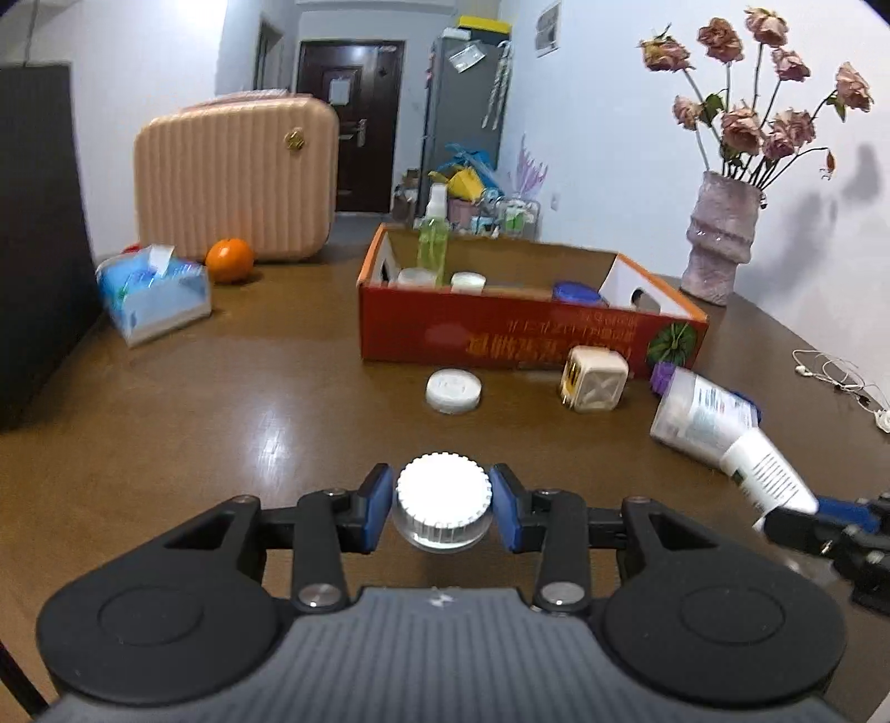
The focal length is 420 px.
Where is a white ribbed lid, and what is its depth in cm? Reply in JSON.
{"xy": [443, 497], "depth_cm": 14.6}
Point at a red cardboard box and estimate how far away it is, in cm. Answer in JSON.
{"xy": [529, 331], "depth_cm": 33.4}
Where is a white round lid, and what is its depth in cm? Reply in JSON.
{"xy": [453, 391], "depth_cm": 30.6}
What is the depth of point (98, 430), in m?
0.226
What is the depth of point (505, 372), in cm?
35.2
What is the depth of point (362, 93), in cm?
376.6
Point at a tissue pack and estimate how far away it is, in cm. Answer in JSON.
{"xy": [152, 292], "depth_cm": 32.8}
